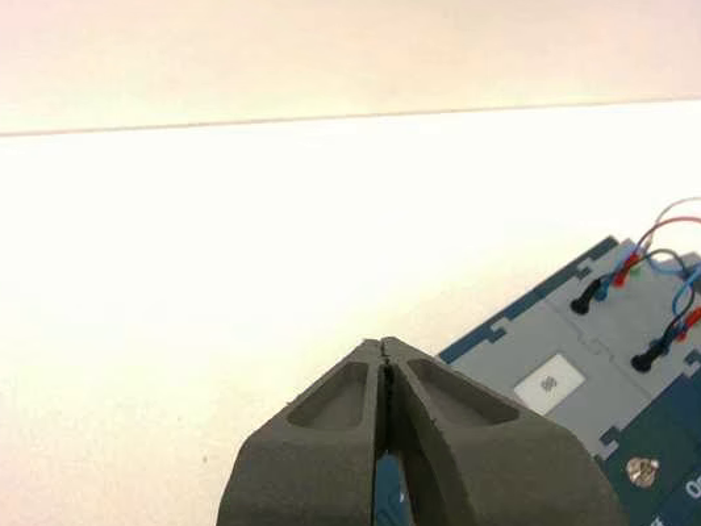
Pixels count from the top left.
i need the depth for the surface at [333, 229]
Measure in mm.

~553 millimeters

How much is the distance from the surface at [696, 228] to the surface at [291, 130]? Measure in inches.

~17.0 inches

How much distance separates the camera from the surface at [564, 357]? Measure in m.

~0.394 meters

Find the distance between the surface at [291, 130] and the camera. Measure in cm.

~63.5 centimeters

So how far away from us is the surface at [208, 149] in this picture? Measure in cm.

~60.4 centimeters

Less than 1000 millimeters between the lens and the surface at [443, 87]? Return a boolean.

true

